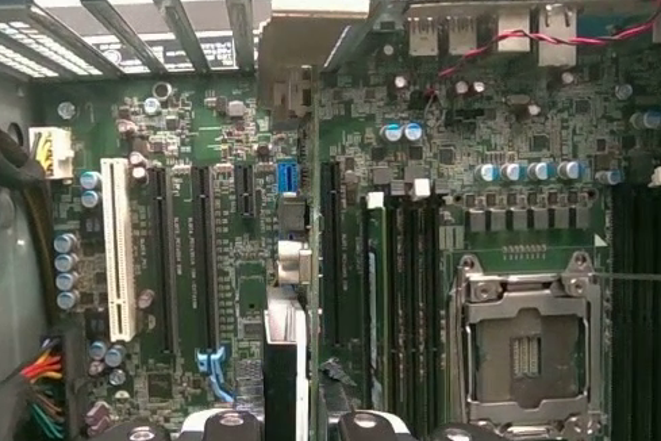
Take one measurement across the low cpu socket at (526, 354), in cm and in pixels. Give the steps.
Real span ≈ 8.3 cm
Edge pixels: (526, 274), (528, 439)
Apparent span = √((528 - 526)² + (439 - 274)²) = 165 px
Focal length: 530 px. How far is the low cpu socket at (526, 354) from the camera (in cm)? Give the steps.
Distance = focal length · real span / apparent span = 530 · 8.3 / 165 = 26.7 cm
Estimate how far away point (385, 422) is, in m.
0.110
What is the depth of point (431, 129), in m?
0.258
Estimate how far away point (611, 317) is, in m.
0.263
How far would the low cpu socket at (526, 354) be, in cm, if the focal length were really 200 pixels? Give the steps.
Distance = focal length · real span / apparent span = 200 · 8.3 / 165 = 10.1 cm
